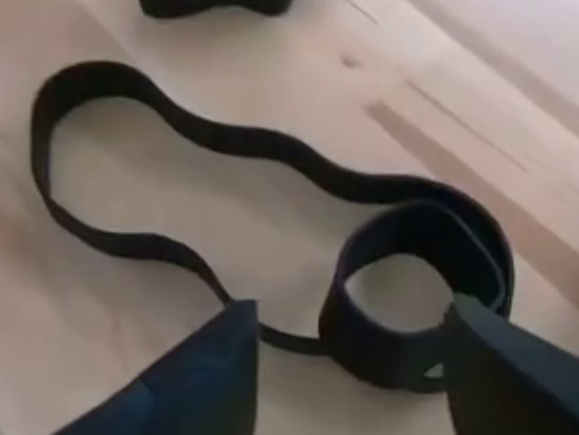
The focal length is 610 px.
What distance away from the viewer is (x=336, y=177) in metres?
0.174

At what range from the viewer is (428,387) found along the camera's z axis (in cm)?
14.8

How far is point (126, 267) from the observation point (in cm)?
16.9

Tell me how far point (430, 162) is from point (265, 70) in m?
0.061

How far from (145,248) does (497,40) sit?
0.437 feet

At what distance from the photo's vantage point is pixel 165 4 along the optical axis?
205mm

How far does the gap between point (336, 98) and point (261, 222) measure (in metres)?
0.049

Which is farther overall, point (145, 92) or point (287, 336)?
point (145, 92)

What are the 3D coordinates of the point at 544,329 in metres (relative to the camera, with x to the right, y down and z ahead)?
(0.067, 0.029, 0.159)

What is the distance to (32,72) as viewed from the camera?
0.657ft

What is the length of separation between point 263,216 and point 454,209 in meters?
0.053

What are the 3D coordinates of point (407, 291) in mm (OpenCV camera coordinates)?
(32, 20, 164)

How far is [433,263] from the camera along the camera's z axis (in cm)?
16.6

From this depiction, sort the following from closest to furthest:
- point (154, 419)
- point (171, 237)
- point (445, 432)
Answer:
point (154, 419), point (445, 432), point (171, 237)

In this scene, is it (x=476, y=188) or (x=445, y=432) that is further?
(x=476, y=188)

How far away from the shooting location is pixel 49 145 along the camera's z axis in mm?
187

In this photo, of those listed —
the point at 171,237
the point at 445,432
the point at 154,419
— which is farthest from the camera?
the point at 171,237

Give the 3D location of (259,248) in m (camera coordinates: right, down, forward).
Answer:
(-0.008, 0.009, 0.171)

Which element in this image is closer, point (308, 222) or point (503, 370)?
point (503, 370)

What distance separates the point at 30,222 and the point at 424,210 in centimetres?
11.1

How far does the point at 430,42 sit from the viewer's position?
20.3 centimetres

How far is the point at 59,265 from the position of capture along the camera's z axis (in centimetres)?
17.0

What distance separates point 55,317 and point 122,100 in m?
0.072
